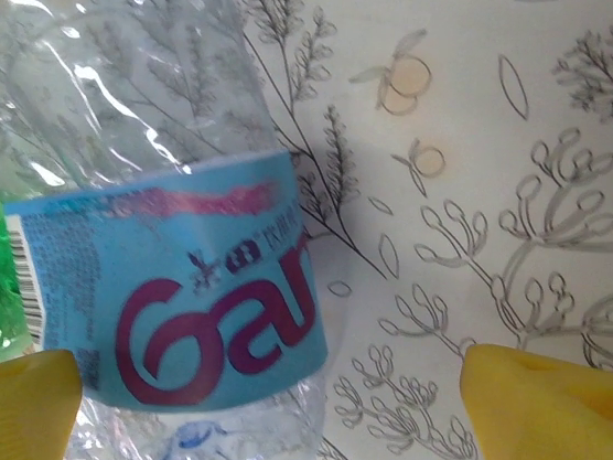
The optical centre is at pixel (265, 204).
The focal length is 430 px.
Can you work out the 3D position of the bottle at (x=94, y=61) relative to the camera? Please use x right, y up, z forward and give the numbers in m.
(-0.057, 0.048, 0.143)

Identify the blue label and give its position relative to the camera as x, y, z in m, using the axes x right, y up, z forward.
(-0.018, -0.014, 0.082)

